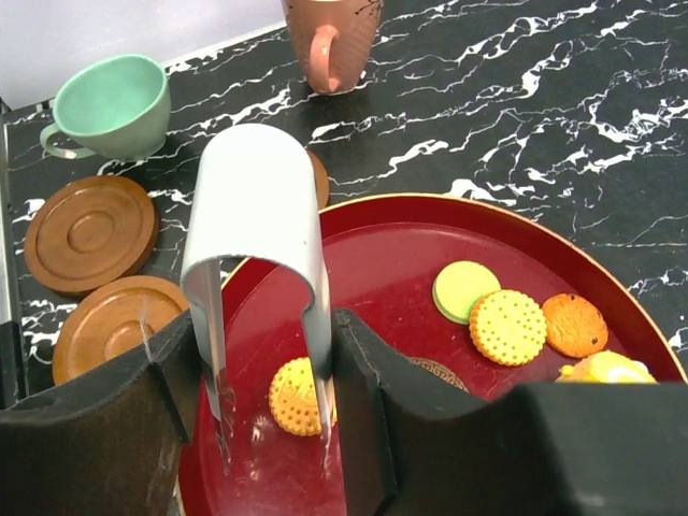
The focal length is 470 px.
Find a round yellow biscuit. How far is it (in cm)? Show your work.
Location: (506, 314)
Edges: (473, 309), (543, 344)
Size in pixels = sqrt((543 - 473)**2 + (344 - 309)**2) = 78 px
Physical size ~ 4.8 cm
Depth = focal length * physical size / size in pixels = 470 * 4.8 / 78 = 28.9 cm
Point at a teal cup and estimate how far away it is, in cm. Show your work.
Location: (111, 104)
Edges: (54, 104), (170, 109)
Size in pixels = sqrt((170 - 54)**2 + (109 - 104)**2) = 116 px
Physical size ~ 9.4 cm
Depth = focal length * physical size / size in pixels = 470 * 9.4 / 116 = 38.1 cm
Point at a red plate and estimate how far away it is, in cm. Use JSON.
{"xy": [392, 235], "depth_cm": 35.0}
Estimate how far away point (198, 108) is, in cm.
44.0
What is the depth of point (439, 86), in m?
0.42
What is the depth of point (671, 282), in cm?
31.7
